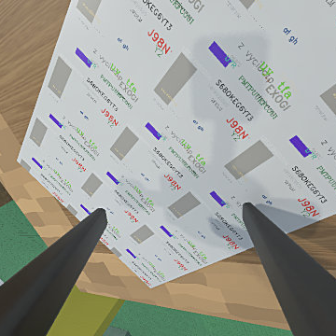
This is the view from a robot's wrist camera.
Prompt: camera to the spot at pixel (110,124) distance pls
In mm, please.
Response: Close to 185 mm.

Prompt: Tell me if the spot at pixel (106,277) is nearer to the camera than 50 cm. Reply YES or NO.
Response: YES

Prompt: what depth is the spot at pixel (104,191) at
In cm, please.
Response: It's roughly 22.9 cm from the lens.

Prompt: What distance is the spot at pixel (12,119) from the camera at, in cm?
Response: Somewhere near 24.0 cm.

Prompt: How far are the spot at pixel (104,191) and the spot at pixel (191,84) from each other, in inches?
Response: Looks like 5.5 in.

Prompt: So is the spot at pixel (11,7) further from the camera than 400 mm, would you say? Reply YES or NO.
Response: NO

